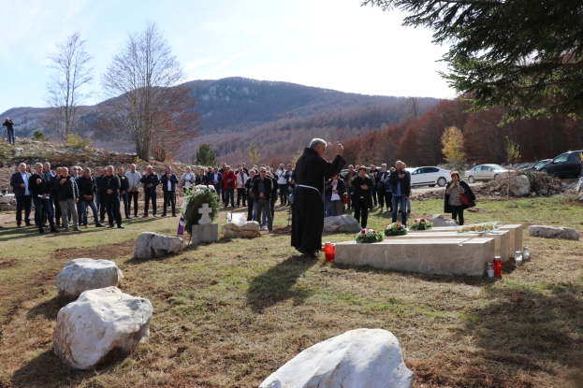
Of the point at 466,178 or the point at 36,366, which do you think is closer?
the point at 36,366

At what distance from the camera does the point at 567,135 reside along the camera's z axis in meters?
50.0

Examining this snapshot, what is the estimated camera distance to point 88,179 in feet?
46.8

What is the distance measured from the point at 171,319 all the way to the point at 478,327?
11.5 feet

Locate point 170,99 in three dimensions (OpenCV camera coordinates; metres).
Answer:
(-9.72, -7.61, 37.03)

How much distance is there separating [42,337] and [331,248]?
15.0ft

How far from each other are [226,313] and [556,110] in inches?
213

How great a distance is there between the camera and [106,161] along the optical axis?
3150cm

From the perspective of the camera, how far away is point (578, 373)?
382 centimetres

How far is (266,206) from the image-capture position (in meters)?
13.4

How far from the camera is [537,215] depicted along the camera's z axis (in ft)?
54.9

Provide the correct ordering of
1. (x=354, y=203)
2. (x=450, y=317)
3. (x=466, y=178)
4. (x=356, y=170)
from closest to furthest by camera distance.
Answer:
(x=450, y=317) → (x=354, y=203) → (x=356, y=170) → (x=466, y=178)

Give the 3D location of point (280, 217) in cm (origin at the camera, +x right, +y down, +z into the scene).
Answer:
(-42, 88, 1728)

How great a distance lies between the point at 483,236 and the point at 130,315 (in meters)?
5.84

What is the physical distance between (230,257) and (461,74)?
16.5 ft

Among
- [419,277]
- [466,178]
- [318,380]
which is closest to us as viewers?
[318,380]

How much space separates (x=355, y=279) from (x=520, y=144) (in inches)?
2104

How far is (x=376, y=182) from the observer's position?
62.1 ft

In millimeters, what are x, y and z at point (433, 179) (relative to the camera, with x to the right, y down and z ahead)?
(9852, -972, 31859)

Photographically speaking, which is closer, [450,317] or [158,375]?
[158,375]

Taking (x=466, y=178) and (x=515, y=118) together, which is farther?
(x=466, y=178)

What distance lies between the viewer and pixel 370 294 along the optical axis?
6.16 meters

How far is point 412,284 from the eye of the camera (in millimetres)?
6527
